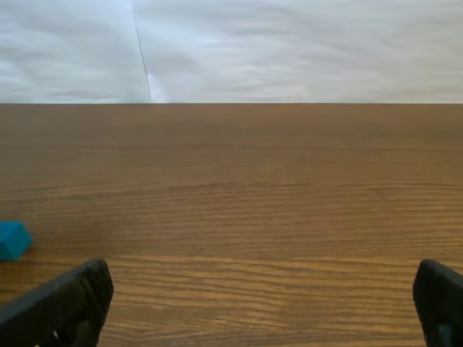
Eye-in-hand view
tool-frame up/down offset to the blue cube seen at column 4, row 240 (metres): 0.12 down
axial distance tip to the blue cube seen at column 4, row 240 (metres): 0.15
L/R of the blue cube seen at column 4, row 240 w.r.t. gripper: left
